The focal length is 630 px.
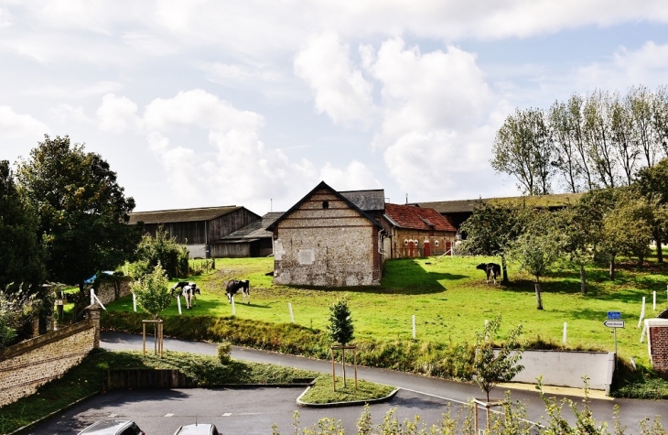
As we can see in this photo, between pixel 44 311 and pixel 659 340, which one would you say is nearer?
pixel 659 340

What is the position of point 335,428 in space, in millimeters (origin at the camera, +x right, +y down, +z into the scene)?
(27, 4135, 12375)

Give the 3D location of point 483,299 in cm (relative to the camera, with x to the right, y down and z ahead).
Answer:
(985, 536, 4147)

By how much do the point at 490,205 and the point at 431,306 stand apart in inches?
429

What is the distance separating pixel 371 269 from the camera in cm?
4784

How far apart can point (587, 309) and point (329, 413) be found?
21.9 m

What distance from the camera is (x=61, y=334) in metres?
27.2

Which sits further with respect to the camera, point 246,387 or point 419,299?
point 419,299

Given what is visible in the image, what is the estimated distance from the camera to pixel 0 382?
2336cm

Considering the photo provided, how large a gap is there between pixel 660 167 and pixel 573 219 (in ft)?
59.5

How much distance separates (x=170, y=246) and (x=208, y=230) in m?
20.1

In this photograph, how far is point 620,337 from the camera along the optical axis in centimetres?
3056

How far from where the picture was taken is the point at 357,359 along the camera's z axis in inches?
1187

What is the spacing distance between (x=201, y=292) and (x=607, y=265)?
104 feet

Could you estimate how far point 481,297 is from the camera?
42.1 meters

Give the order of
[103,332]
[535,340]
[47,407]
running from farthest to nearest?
1. [103,332]
2. [535,340]
3. [47,407]

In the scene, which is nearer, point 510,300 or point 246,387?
point 246,387

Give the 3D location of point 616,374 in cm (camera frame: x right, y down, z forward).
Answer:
(1179, 654, 2631)

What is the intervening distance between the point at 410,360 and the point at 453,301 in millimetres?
12444

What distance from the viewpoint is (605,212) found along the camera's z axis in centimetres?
4694

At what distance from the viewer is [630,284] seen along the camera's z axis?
145ft

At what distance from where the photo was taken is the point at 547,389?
2630 cm

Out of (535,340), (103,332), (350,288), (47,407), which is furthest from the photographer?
(350,288)
